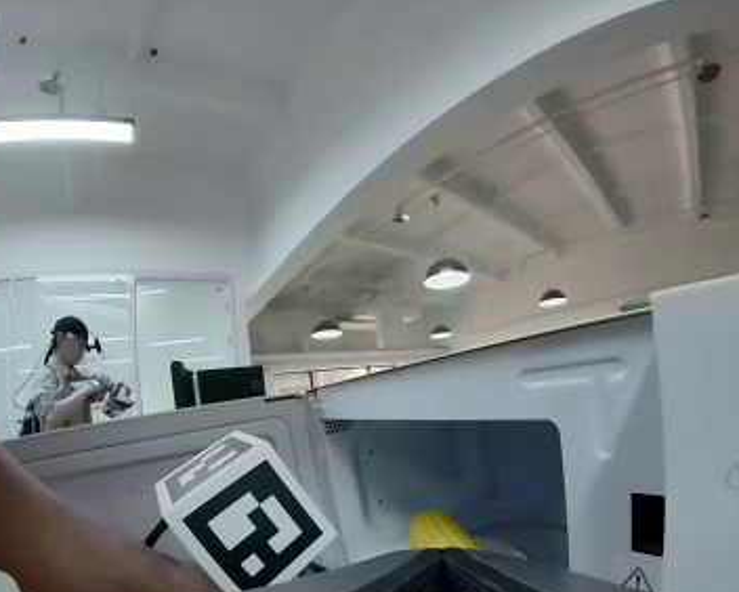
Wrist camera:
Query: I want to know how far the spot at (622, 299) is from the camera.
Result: 3.78m.
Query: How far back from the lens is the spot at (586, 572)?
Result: The camera is 0.07m from the spot at (586, 572).
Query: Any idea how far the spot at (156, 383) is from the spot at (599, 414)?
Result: 3.25m
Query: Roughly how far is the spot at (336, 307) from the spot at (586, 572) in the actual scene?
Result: They're about 4.94m apart.
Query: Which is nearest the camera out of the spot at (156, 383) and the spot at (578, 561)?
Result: the spot at (578, 561)
